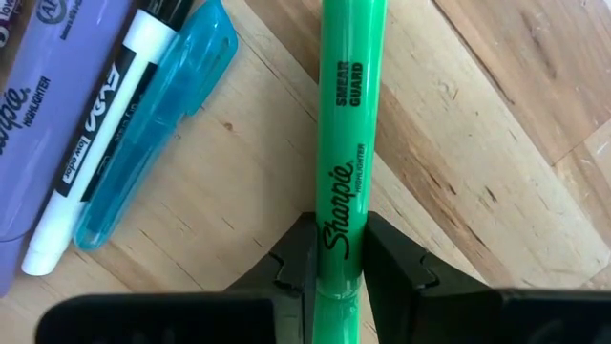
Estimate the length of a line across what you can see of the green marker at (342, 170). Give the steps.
Physical size: about 1.5 cm
Endpoints: (317, 170), (370, 172)
Size in the image = sqrt((370 - 317)^2 + (172 - 170)^2) = 53 px
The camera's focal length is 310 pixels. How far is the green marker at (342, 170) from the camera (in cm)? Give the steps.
Depth = focal length * physical size / size in the image = 310 * 1.5 / 53 = 8.8 cm
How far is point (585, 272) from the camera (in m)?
0.115
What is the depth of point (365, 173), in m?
0.089
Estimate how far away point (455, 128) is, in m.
0.097
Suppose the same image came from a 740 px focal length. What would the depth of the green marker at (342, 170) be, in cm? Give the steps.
Depth = focal length * physical size / size in the image = 740 * 1.5 / 53 = 20.9 cm
